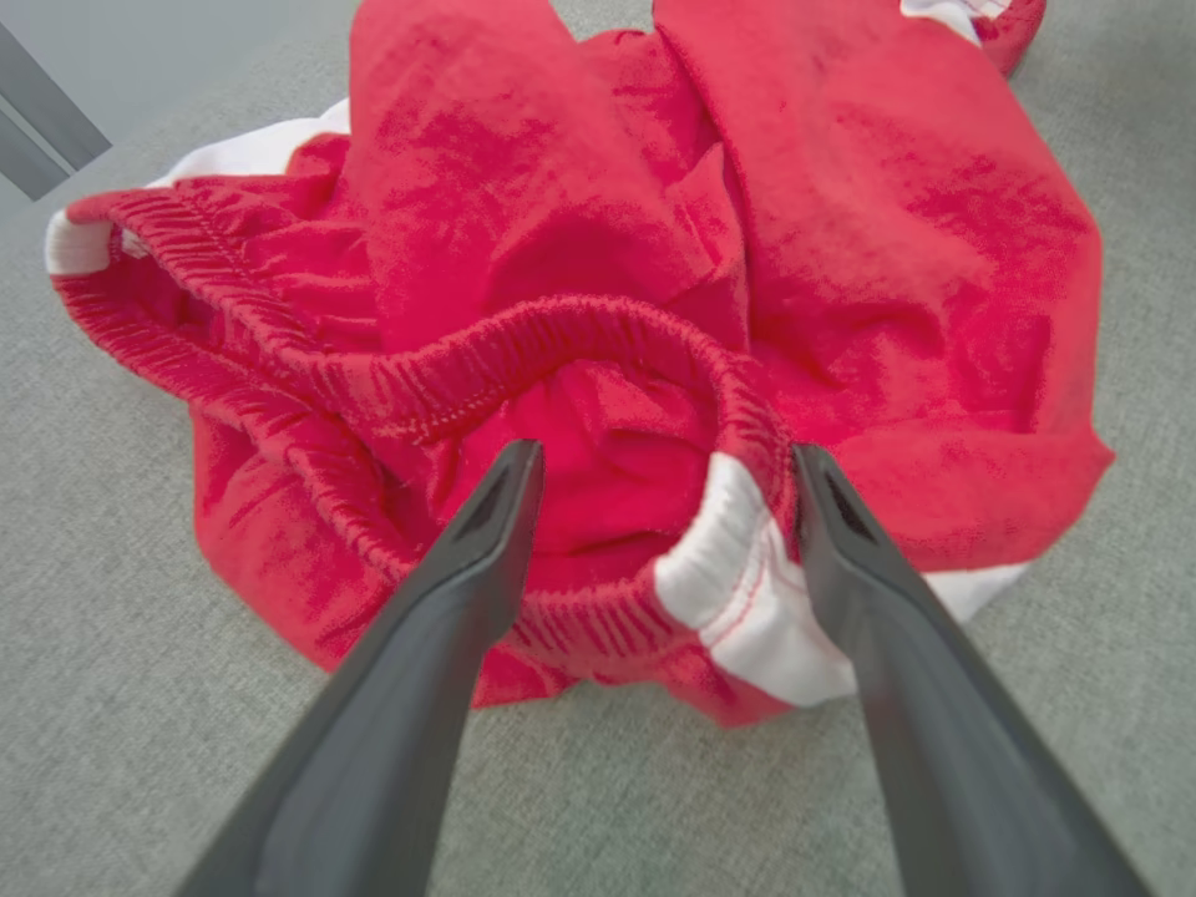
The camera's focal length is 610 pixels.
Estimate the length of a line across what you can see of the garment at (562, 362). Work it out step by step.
Real span ~ 23.8 cm
Opposite edges: (121, 362), (1093, 362)
Span in the image = 1093 - 121 = 972 px
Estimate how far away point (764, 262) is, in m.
0.140
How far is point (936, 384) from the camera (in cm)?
14.1
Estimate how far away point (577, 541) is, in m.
0.126
